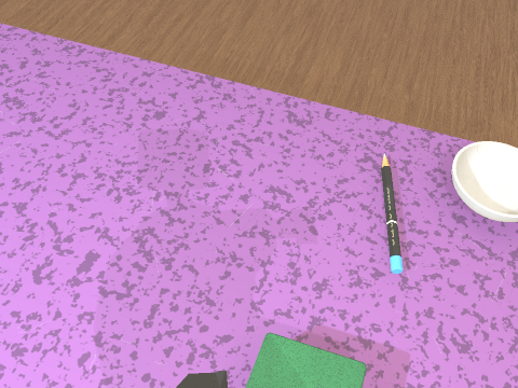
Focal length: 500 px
**How far should the hand move laterally to line up with the spot at x=514, y=341 in inches? Tell me briefly.**
Maybe 5.5 inches right.

**Quick check: fingertips to the pencil, along the approach axis, how far in inches? Tell me briefly.**
Around 14.5 inches to go.

**How should I move, left or right, to get my gripper in line with the spot at x=111, y=258? Tell me briefly.**
Left, I think.

**Find the left/right offset of the spot at x=322, y=258 relative to the tips of the gripper. Measure in inches. Tell me briefly.**
Estimate: 0.6 inches left.

**Looking down the gripper's axis, how far ahead of the tips is the spot at x=111, y=258 in inches? Tell me briefly.**
Roughly 12.6 inches ahead of the tips.

